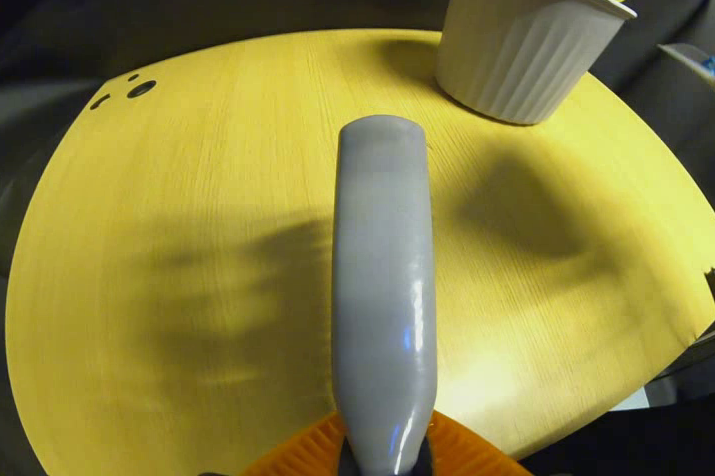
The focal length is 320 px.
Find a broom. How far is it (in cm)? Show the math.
Location: (384, 288)
Endpoints: (333, 368), (436, 368)
Size in the image = 436 - 333 = 103 px
Actual size: about 3.6 cm
Depth = focal length * actual size / size in the image = 320 * 3.6 / 103 = 11.2 cm
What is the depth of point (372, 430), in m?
0.096
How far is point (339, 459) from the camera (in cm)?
9.4
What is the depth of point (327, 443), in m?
0.105
